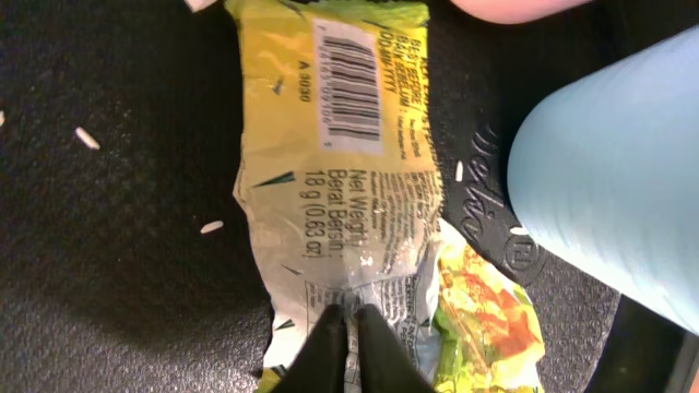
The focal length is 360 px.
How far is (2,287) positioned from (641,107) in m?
0.16

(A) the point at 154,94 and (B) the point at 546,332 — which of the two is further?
(B) the point at 546,332

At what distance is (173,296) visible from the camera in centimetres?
10.4

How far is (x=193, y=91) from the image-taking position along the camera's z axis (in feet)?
0.32

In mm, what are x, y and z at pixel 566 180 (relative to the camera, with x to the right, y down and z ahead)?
(53, -4, 87)

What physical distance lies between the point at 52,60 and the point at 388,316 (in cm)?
10.9

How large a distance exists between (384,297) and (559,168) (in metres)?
0.06

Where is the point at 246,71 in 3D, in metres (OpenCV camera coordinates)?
(-0.025, -0.030, 0.084)

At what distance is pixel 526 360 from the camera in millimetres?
96

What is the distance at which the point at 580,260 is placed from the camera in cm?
9.5

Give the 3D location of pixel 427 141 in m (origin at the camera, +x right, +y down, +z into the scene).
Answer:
(0.019, -0.014, 0.092)

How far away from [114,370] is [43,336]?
0.02m

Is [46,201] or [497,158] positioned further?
[497,158]

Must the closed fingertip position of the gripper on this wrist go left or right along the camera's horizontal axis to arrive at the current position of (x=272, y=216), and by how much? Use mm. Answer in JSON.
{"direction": "left", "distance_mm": 18}

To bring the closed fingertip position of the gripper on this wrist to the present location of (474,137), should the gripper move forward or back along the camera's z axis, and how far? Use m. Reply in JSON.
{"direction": "forward", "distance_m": 0.020}

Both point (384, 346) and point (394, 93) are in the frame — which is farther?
point (394, 93)

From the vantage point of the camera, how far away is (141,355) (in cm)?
10.4

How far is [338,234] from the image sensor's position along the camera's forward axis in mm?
82

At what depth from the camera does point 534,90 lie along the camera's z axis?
0.381 feet

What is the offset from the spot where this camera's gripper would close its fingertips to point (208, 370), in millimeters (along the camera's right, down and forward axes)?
(-43, 19, 13)

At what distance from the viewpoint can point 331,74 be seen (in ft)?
0.28

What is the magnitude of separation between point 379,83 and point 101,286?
0.10m

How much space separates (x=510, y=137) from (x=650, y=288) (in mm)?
61

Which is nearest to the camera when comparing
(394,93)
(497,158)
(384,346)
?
(384,346)

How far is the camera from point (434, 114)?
112 millimetres

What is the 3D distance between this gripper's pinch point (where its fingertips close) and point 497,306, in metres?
0.04

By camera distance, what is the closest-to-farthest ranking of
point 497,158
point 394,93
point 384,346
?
point 384,346, point 394,93, point 497,158
